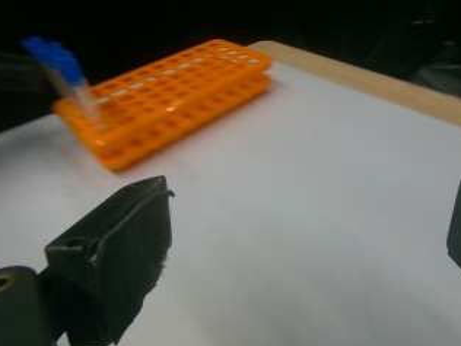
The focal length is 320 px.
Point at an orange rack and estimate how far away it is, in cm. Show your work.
Location: (172, 95)
Edges: (79, 139), (270, 62)
Apparent span = √((270 − 79)² + (139 − 62)²) = 206 px
True span ≈ 23.6 cm
Distance from the camera = focal length × true span ÷ apparent span = 320 × 23.6 ÷ 206 = 36.7 cm
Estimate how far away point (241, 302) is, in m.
0.224
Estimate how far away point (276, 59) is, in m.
0.573
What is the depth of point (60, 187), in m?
0.329
